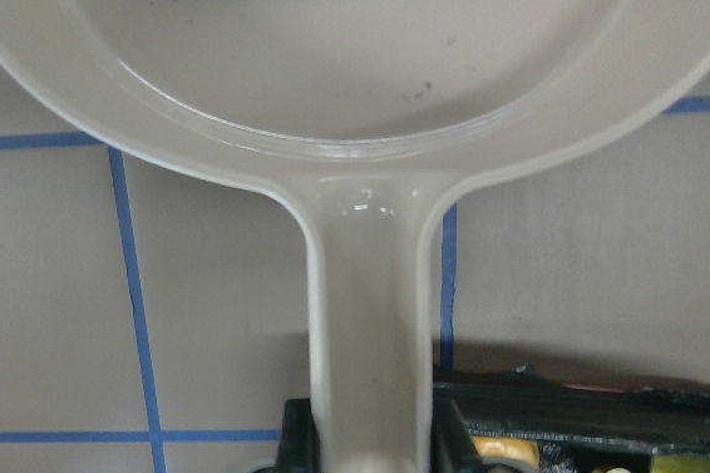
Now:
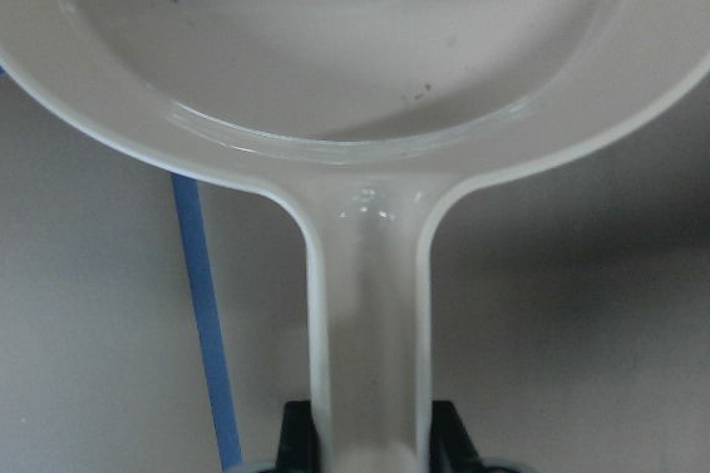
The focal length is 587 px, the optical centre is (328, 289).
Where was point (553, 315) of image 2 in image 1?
out of view
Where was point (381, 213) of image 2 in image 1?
moved
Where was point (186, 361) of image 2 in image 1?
out of view
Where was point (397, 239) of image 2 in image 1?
moved
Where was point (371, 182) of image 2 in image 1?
moved
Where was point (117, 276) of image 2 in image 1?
out of view
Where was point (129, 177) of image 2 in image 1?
out of view
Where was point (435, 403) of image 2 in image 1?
on the gripper
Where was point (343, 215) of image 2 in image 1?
moved
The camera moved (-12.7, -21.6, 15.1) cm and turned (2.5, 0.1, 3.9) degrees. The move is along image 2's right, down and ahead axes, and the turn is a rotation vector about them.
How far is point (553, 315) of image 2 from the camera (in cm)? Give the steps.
Same point in image 1: out of view, so can't triangulate
Depth ≈ 24.1 cm
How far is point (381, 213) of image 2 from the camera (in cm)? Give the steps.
Same point in image 1: it moved, so can't triangulate
Depth ≈ 14.5 cm
